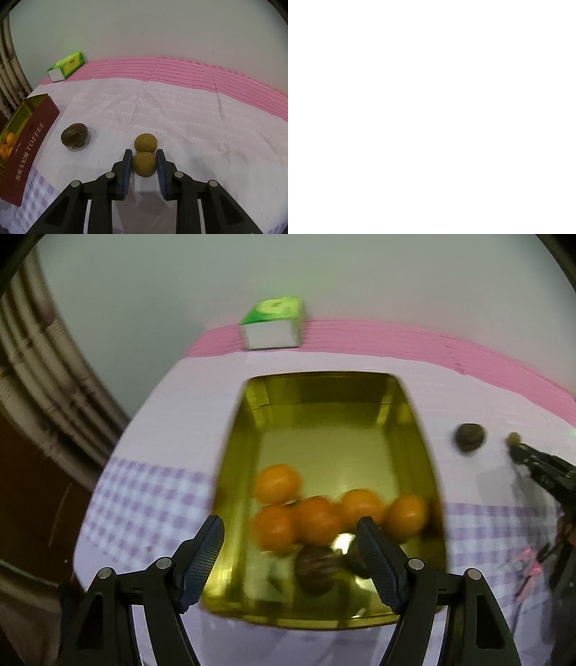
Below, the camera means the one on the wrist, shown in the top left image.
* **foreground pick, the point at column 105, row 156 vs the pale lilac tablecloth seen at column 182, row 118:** The point at column 105, row 156
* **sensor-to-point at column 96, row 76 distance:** 28.7 cm
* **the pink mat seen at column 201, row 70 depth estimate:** 25.8 cm
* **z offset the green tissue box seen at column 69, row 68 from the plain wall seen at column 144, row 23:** 7.6 cm
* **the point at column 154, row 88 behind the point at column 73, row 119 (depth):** 3.6 cm
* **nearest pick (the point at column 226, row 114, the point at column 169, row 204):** The point at column 169, row 204
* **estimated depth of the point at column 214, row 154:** 11.6 cm
